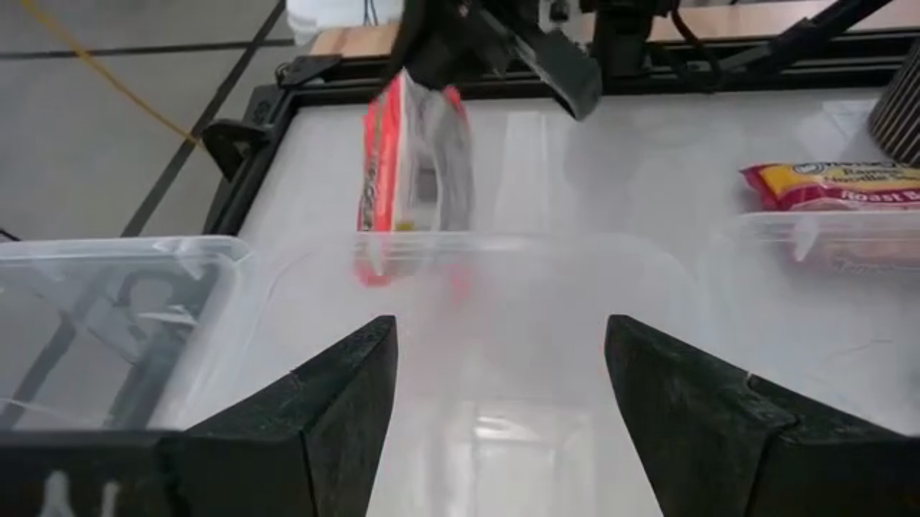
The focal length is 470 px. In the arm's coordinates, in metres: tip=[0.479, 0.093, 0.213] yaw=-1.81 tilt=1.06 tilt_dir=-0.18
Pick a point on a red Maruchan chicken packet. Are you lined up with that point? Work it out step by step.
Red Maruchan chicken packet: pixel (417, 193)
Going straight down, the gripper lands: below the picture
Error right in the picture ≈ -0.049 m
Error up in the picture ≈ 0.157 m
Picture right, in the arm's axes = (cos(yaw), sin(yaw)) = (cos(-1.81), sin(-1.81)) = (-0.237, -0.972)
Picture up, in the arm's axes = (-sin(yaw), cos(yaw)) = (0.972, -0.237)
Move = error right × picture right + error up × picture up = -0.049 × (-0.237, -0.972) + 0.157 × (0.972, -0.237) = (0.164, 0.010) m
Goal = tip + move = (0.479, 0.093) + (0.164, 0.010) = (0.643, 0.103) m
Distance to move = √(0.164² + 0.010²) = 0.164 m
Lined up (within 0.02 m)? 0.164 ≥ 0.02, so no
